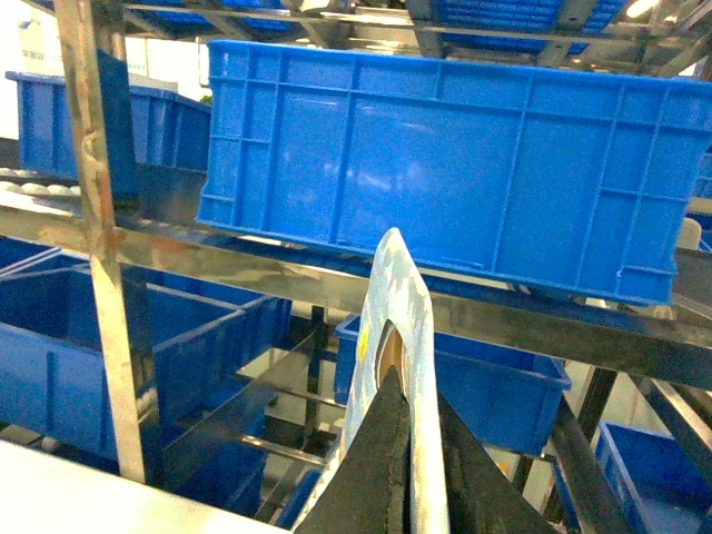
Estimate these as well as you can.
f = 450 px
Prompt: Is point (404, 185) farther from the camera than point (120, 303), or is it the other way around?
Response: point (120, 303)

Prompt: distance from camera to point (601, 169)?
Response: 0.325 metres

Prompt: I'm wondering how far point (505, 395) is from point (404, 185).
Response: 0.651 metres

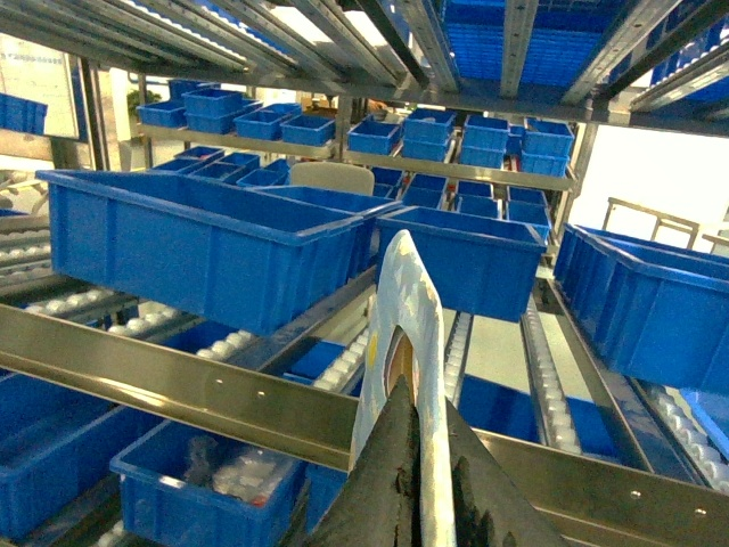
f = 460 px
Prompt: Is point (246, 421) farther from the camera than point (212, 316), or is it the other way around?
Response: point (212, 316)

Prompt: distance from camera to point (32, 316)?
Response: 0.618 metres

Prompt: I'm wondering how far point (246, 421) is from point (247, 247).
Response: 0.244 metres

